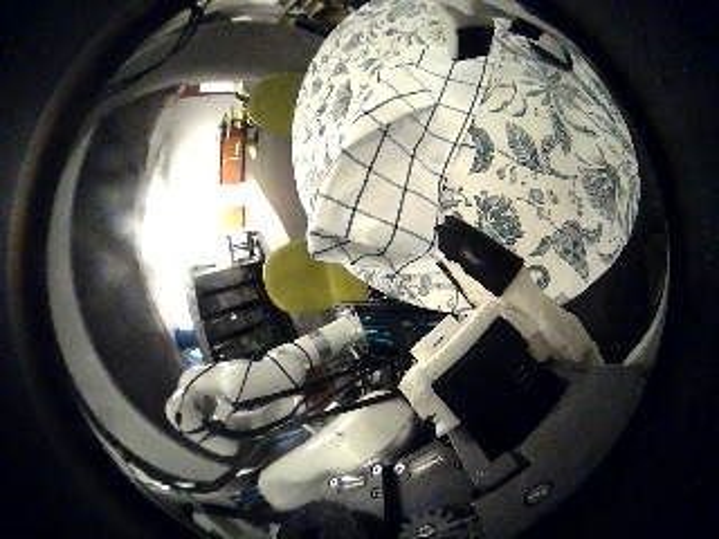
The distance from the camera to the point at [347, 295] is 104 centimeters.
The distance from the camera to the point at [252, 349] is 282 centimeters.
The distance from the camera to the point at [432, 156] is 22 centimeters.
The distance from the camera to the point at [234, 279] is 305 centimeters.
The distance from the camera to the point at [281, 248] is 94 centimeters.
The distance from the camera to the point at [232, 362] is 33 centimeters.
